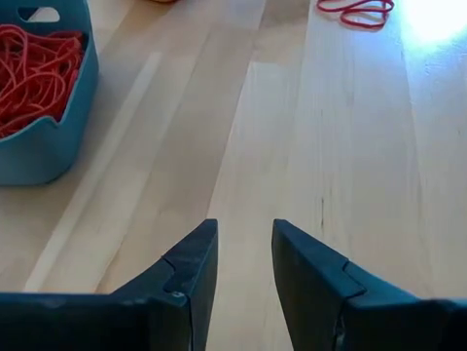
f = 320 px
- is the blue basket near column 31, row 156 left of the jaws
Yes or no?
- yes
- By how much should the gripper move forward to bring its tips level with the blue basket near column 31, row 156? Answer in cm.
- 8.6 centimeters
- In the wrist cam view, is the blue basket near column 31, row 156 up or down from where the gripper points, and by how much? Answer in cm.
- up by 0.3 centimeters
